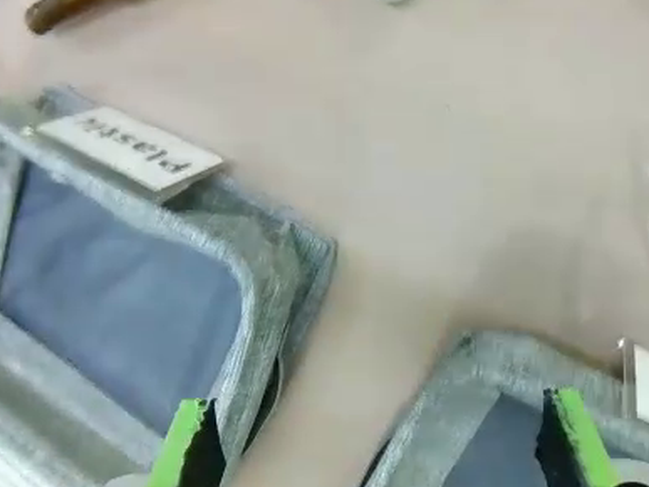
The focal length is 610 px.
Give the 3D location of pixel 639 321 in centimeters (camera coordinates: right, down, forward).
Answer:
(19.1, 4.8, 33.2)

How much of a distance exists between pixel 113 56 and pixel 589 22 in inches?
13.39

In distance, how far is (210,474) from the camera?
0.445 feet

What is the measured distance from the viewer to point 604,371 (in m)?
0.340

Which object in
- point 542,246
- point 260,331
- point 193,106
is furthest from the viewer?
point 193,106

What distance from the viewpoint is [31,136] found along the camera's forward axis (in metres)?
0.331

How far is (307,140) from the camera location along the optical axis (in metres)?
0.388

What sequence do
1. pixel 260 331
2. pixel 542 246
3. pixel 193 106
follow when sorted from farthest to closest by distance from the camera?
pixel 193 106 → pixel 542 246 → pixel 260 331

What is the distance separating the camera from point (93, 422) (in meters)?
0.442

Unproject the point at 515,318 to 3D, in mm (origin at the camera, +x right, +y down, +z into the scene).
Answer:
(116, 46, 354)

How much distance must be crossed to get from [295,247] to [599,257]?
0.188 meters

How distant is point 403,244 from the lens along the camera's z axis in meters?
0.373

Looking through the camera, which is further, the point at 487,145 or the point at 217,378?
the point at 217,378

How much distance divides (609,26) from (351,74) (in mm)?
167

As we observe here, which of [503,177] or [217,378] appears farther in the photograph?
[217,378]

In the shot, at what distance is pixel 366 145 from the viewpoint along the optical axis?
0.377m

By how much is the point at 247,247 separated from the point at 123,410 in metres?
0.218

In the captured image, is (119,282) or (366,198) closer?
(366,198)

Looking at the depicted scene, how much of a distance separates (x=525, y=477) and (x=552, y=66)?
0.258 m

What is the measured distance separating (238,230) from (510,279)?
0.164 meters

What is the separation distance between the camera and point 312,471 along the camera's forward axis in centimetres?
39.9

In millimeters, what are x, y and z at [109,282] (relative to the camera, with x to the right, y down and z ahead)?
(-161, 29, 434)

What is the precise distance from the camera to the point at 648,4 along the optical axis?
1.042 ft
